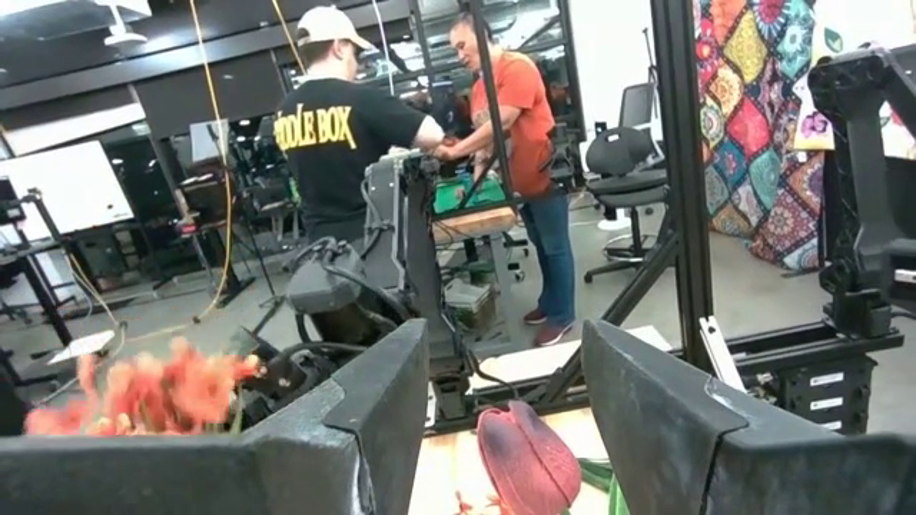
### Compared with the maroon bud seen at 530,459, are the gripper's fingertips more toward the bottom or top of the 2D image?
top

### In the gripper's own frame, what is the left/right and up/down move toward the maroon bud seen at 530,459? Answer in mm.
15 right, then 75 down

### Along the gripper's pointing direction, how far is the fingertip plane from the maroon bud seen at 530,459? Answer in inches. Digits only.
1.7

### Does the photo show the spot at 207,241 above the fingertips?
yes

